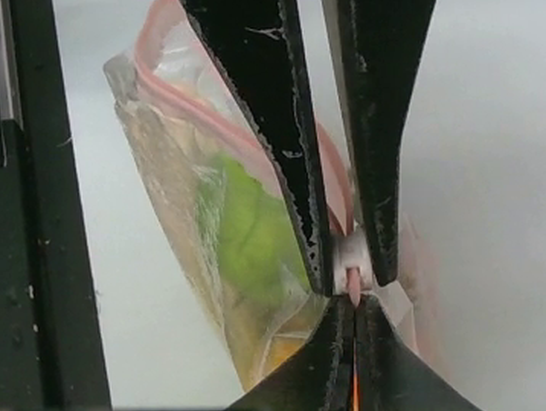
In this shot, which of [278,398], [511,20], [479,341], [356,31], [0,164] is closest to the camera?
[278,398]

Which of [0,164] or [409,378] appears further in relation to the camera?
[0,164]

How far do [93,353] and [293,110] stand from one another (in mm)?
373

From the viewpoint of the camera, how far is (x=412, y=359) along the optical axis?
0.321 feet

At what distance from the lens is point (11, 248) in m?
0.47

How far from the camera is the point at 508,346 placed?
42.5 cm

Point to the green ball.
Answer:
(240,225)

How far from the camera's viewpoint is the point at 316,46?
22.33 inches

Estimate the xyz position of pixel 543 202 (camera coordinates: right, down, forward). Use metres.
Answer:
(0.226, -0.003, 0.474)

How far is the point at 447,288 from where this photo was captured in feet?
1.47

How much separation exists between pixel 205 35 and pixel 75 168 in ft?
1.40

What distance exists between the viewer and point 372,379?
89mm

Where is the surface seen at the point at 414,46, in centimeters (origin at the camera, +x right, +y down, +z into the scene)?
(2.6, -2.9, 10.7)

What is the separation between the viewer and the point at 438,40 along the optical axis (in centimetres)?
54.5

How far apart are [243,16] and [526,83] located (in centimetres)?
49.1

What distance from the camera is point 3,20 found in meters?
0.56

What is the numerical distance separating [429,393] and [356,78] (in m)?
0.06

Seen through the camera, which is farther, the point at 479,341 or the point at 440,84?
the point at 440,84
